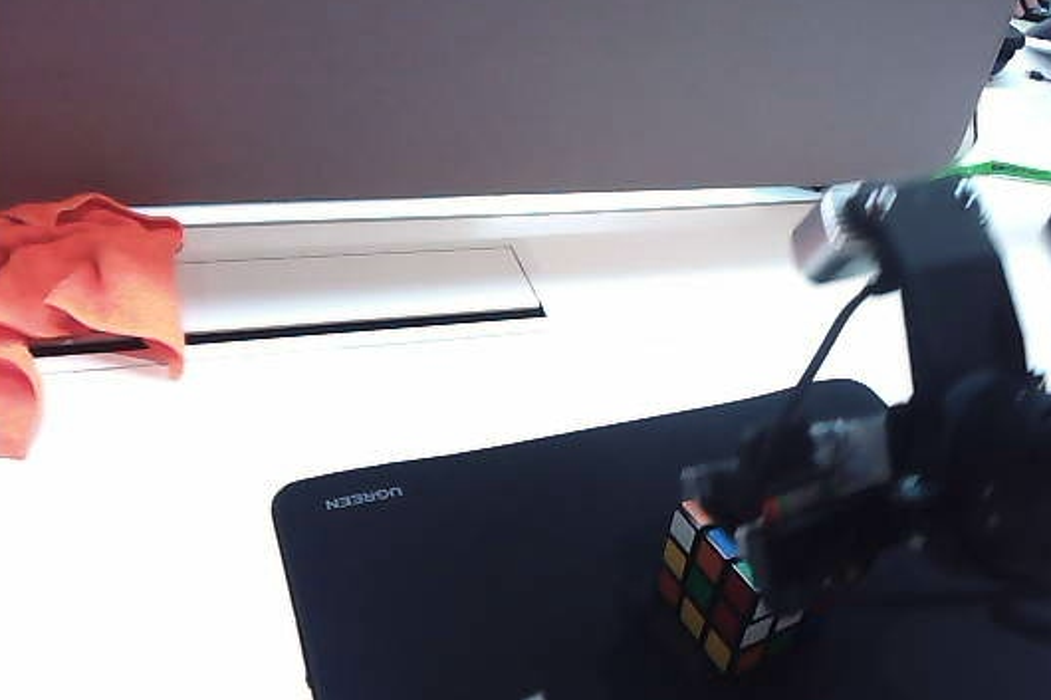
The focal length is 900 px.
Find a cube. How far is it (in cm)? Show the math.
Position in the image: (706, 583)
Edge pixels: (667, 538), (770, 653)
Span in pixels = √((770 − 667)² + (653 − 538)²) = 154 px
True span ≈ 6.6 cm
Distance = focal length × true span ÷ span in pixels = 900 × 6.6 ÷ 154 = 38.6 cm
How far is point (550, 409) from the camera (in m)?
0.519
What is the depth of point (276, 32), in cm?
54.5
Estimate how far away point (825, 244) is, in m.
0.309
